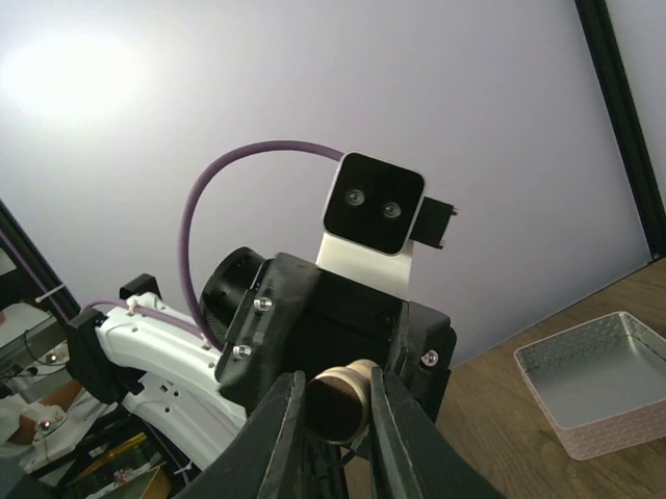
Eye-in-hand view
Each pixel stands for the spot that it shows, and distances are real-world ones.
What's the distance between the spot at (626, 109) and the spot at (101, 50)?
0.881 meters.

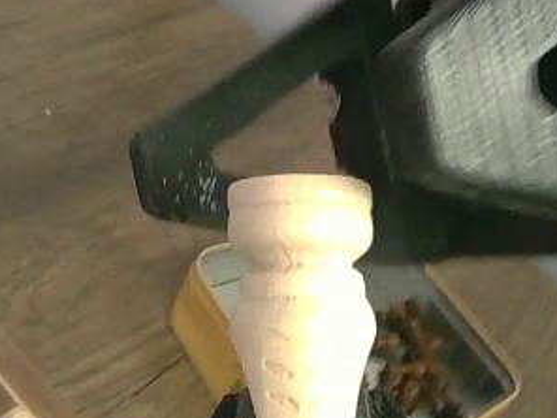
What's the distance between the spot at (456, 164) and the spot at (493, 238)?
0.093 meters.

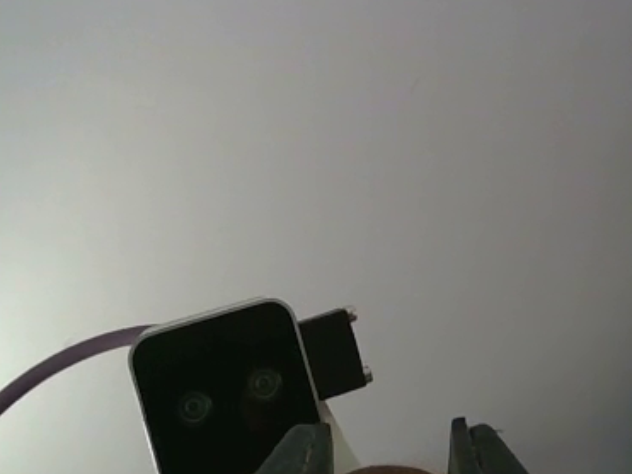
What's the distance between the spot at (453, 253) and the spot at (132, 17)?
0.381 meters.

